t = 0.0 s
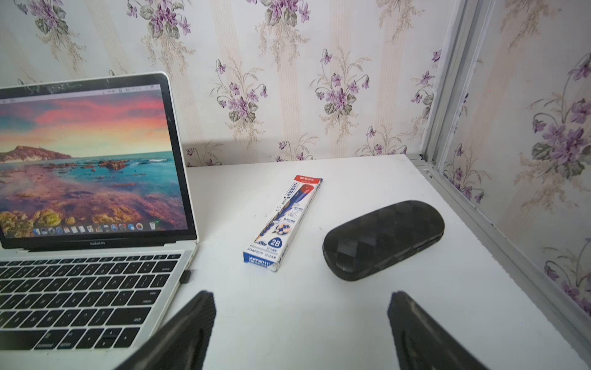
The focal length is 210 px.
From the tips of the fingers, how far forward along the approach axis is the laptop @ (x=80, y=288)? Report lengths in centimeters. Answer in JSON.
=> {"result_cm": 10.2}
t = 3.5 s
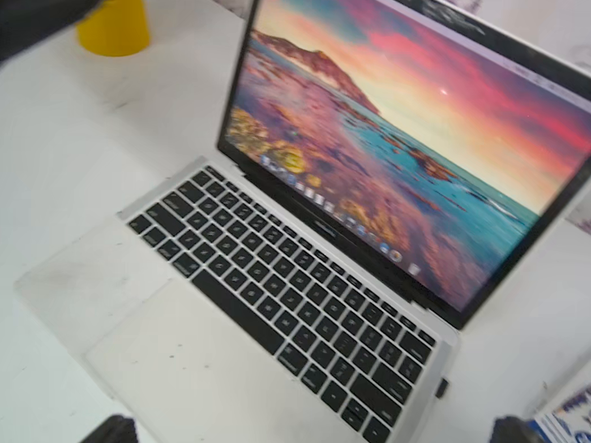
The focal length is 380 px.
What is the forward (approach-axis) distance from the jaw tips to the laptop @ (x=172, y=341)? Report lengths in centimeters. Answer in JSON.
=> {"result_cm": 15.8}
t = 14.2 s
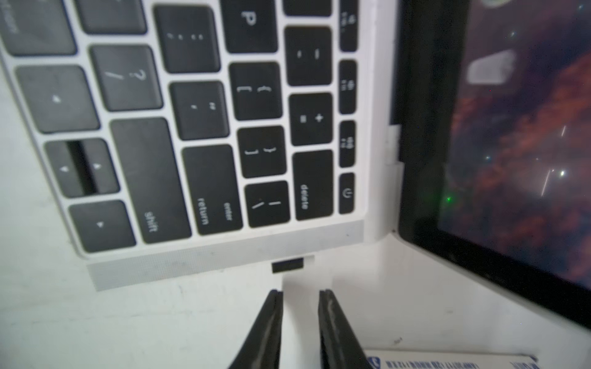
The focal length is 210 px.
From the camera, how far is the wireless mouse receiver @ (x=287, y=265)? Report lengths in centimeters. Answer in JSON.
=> {"result_cm": 9.1}
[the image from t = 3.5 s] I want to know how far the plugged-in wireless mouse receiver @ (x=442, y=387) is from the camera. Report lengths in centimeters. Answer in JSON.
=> {"result_cm": 30.7}
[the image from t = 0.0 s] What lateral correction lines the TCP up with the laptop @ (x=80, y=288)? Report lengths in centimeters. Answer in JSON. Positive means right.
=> {"right_cm": -25.7}
